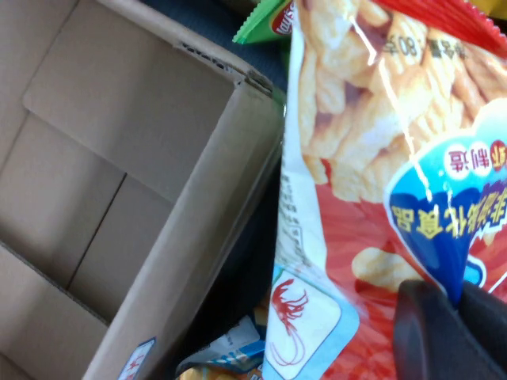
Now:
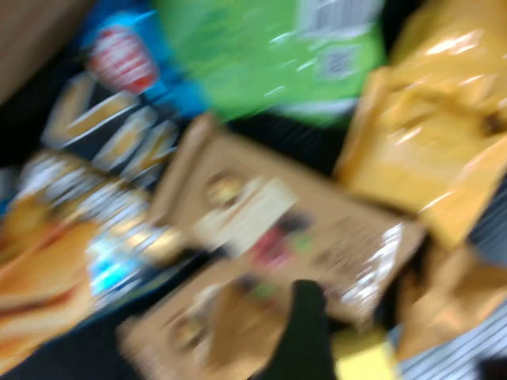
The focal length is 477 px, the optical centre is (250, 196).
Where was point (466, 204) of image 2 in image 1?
out of view
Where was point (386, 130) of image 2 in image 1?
out of view
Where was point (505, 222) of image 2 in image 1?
out of view
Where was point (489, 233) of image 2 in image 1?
out of view
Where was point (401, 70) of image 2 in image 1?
out of view
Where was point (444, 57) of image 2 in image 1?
out of view
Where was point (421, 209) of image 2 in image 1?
out of view
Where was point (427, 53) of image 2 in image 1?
out of view
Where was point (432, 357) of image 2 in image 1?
out of view
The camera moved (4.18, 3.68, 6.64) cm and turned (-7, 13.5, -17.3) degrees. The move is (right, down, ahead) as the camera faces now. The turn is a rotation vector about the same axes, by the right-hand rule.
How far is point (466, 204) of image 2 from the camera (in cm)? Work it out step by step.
Same point in image 1: out of view, so can't triangulate
Estimated depth ≈ 21.9 cm
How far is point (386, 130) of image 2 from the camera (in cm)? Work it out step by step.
Same point in image 1: out of view, so can't triangulate
Estimated depth ≈ 21.2 cm
